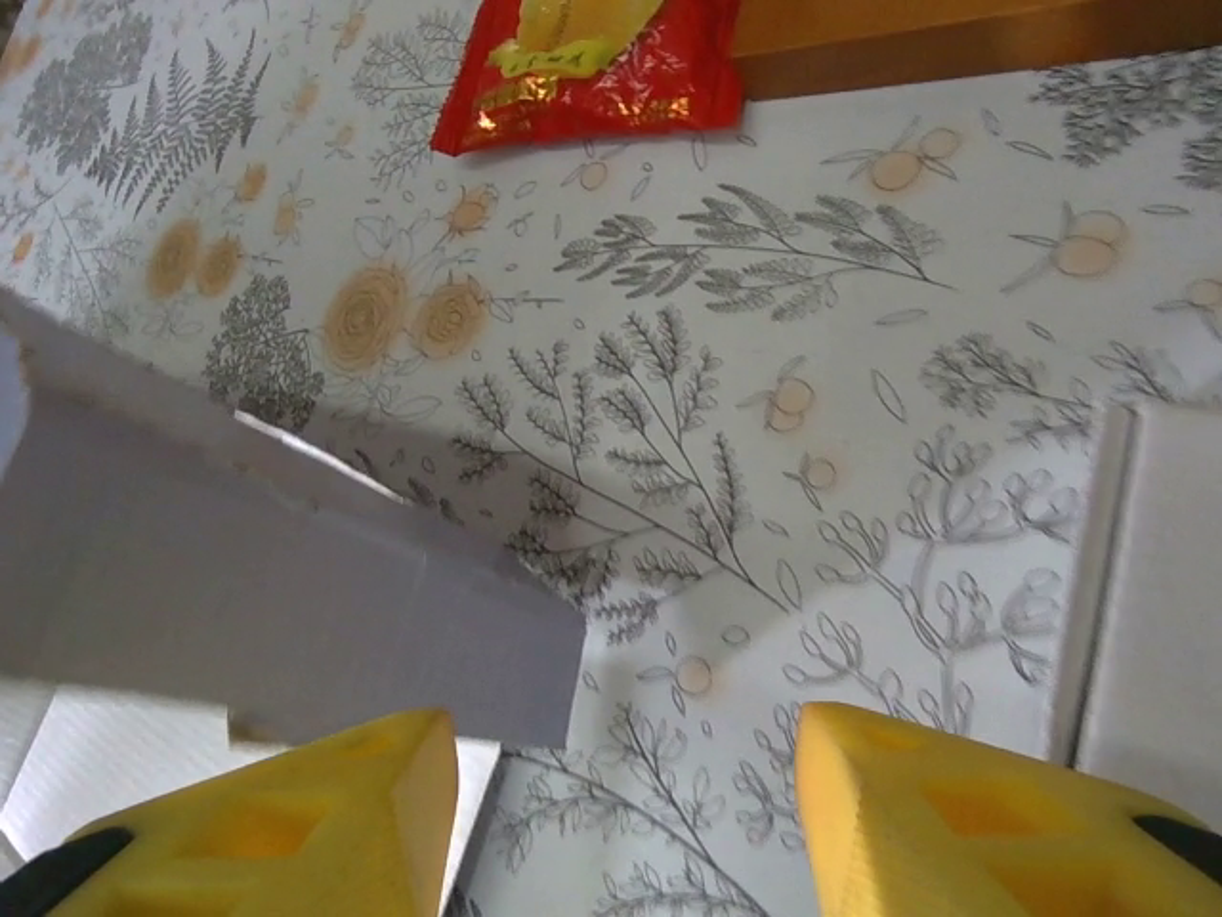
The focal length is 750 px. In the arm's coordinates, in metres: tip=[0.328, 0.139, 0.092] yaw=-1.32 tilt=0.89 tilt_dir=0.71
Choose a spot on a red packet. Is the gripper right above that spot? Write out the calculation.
Red packet: pixel (583, 65)
Where the gripper would land: (801, 728)
Error right in the image ≈ -0.040 m
Error up in the image ≈ 0.183 m
Image right, in the arm's axes = (cos(yaw), sin(yaw)) = (cos(-1.32), sin(-1.32)) = (0.248, -0.969)
Image up, in the arm's axes = (-sin(yaw), cos(yaw)) = (0.969, 0.248)
Move = error right × image right + error up × image up = -0.040 × (0.248, -0.969) + 0.183 × (0.969, 0.248) = (0.167, 0.084) m
Goal = tip + move = (0.328, 0.139) + (0.167, 0.084) = (0.495, 0.223) m
Distance to move = √(0.167² + 0.084²) = 0.187 m
Lined up (within 0.02 m)? 0.187 ≥ 0.02, so no
